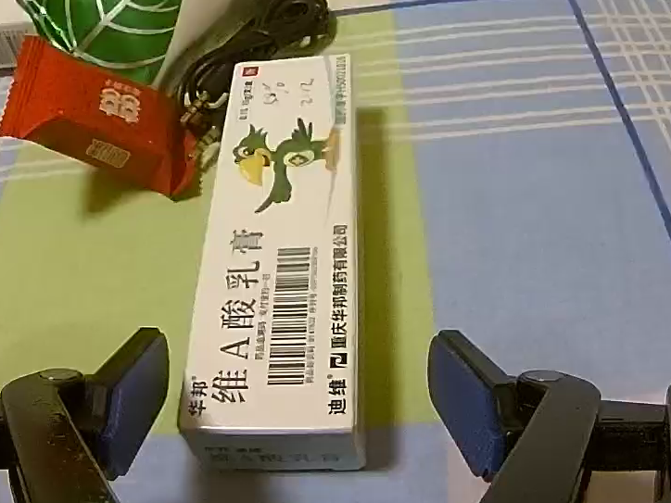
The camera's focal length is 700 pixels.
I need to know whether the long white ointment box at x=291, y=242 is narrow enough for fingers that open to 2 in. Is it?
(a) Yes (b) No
a
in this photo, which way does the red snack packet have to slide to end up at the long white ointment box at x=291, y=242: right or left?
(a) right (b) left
a
